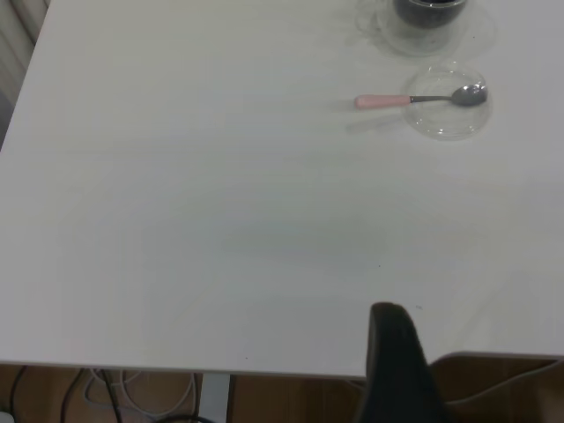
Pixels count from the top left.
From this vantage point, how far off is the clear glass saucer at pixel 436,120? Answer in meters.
~0.545 m
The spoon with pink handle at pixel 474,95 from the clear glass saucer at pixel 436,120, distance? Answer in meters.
~0.048 m
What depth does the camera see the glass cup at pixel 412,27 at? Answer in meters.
~0.553 m
